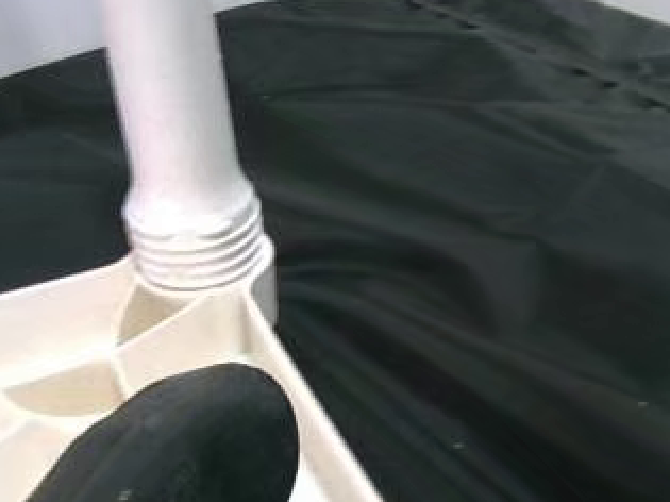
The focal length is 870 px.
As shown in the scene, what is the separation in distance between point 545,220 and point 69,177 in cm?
20.7

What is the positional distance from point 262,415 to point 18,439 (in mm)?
184

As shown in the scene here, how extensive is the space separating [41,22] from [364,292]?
0.250 m

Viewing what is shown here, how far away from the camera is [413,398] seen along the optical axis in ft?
0.952

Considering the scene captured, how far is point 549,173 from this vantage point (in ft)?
1.358

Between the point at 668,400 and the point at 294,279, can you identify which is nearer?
the point at 668,400

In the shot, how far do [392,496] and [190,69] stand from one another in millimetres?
138

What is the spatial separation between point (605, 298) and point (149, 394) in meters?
0.267

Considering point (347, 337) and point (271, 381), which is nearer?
point (271, 381)

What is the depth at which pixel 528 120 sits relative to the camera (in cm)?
47.0

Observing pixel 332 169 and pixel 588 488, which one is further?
pixel 332 169

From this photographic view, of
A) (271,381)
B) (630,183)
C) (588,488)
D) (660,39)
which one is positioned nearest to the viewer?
(271,381)

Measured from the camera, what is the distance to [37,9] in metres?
0.482

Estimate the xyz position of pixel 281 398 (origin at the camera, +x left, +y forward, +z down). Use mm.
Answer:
(6, 96, 16)

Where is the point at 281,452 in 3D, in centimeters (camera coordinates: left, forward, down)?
(0.6, 9.3, 2.2)

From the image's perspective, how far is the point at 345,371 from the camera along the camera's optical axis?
0.304 metres

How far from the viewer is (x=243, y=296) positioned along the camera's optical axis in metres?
0.291

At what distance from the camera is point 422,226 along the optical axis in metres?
0.382

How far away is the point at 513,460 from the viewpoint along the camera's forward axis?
26.2 centimetres

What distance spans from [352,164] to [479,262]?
0.326 ft

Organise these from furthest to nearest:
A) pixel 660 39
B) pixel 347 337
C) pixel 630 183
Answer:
pixel 660 39 → pixel 630 183 → pixel 347 337

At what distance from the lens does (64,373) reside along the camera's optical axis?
0.273m

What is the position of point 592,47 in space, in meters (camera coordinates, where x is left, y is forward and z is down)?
(-0.174, 0.591, -0.138)
